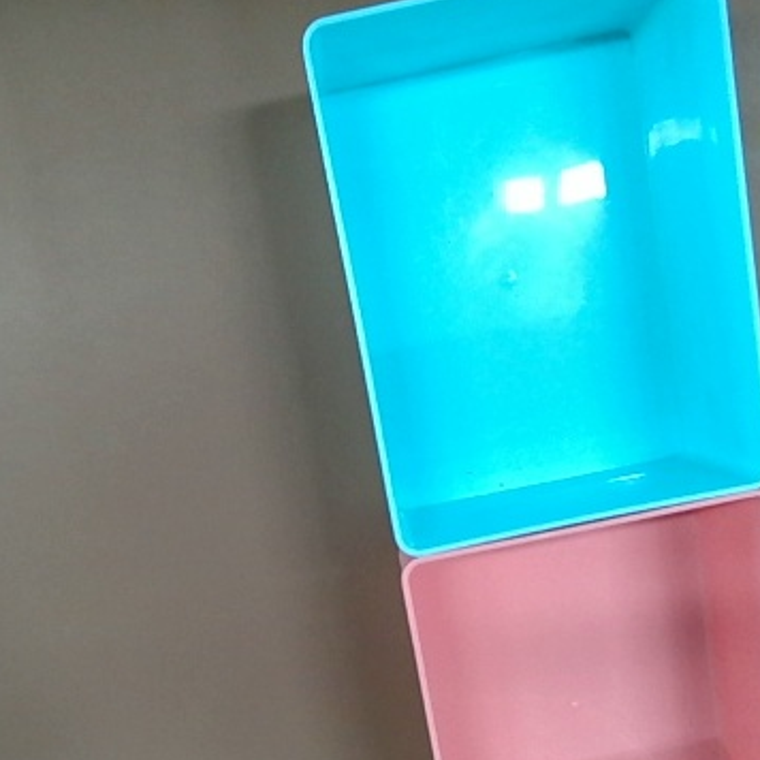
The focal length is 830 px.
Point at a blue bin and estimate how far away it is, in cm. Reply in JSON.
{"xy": [532, 150], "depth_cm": 57.6}
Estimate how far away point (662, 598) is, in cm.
62.7
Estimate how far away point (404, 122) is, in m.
0.573
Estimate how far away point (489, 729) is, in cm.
64.5
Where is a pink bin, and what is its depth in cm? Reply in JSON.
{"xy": [609, 667], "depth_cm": 63.6}
